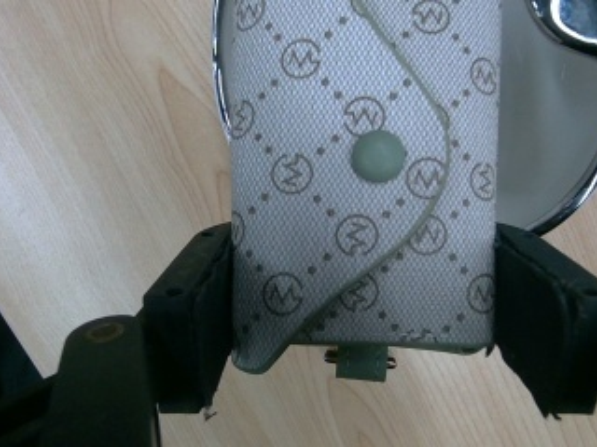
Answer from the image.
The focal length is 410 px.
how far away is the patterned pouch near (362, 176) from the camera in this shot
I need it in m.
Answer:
Approximately 0.074 meters
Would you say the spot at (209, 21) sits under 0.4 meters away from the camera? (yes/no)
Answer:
Yes
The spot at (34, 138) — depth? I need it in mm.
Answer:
Approximately 204 millimeters
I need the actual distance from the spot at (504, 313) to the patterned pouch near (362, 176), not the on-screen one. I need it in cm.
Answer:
Approximately 4.0 centimeters
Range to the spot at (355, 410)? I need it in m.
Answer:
Approximately 0.225 meters
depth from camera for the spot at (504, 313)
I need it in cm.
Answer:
Approximately 7.9 centimeters
